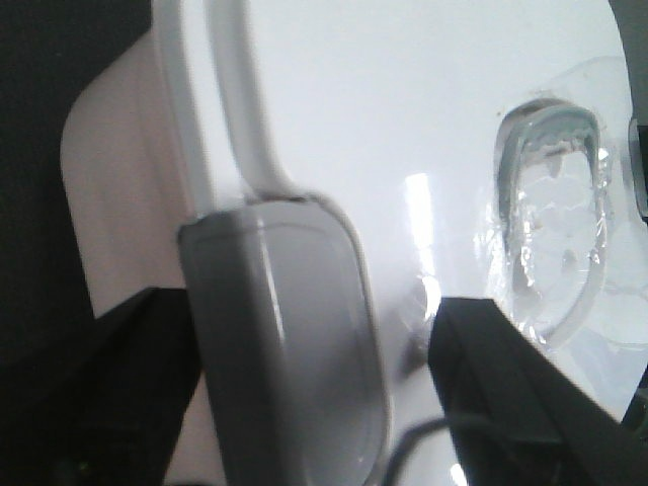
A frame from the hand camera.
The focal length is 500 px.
### Is the separation between the point at column 122, row 406 and the camera under 4 cm?
No

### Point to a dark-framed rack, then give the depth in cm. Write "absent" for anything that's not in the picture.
absent

### Of the point at column 69, row 411 and the point at column 528, row 245, which is a longer way from the camera?
point at column 528, row 245

### If I'm looking through this camera, how far away is the grey latch in cm? Roughly is fine. Just the number. Write "absent" for anything that's not in the picture.
9

